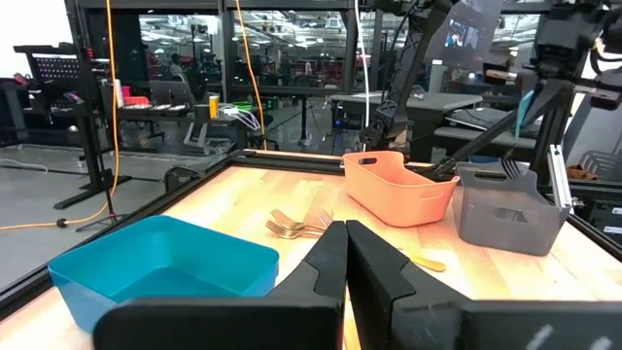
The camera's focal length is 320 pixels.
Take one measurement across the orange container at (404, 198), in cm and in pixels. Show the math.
Real size ~ 19.0 cm
Opposite edges: (345, 168), (445, 210)
Size in the image = sqrt((445 - 345)**2 + (210 - 168)**2) = 108 px
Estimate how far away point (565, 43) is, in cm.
41.7
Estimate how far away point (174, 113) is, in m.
2.04
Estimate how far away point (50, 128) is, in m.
3.65
